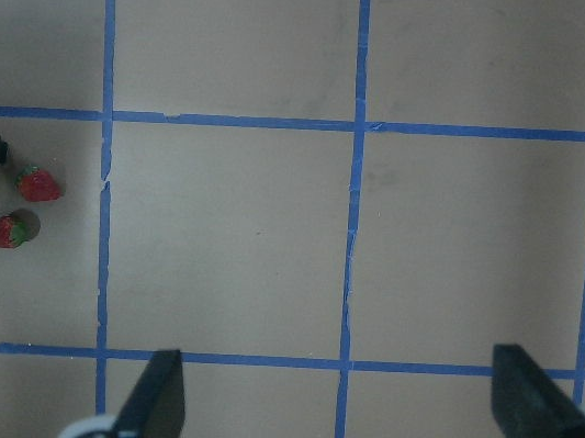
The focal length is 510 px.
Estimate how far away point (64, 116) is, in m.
0.49
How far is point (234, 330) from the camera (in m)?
0.50
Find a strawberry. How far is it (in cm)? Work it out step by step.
Position in the image: (7, 229)
Endpoints: (3, 216), (3, 247)
Apparent size = 247 - 216 = 31 px
Physical size: about 2.8 cm
Distance from the camera = focal length * physical size / apparent size = 510 * 2.8 / 31 = 46.1 cm
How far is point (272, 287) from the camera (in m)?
0.50
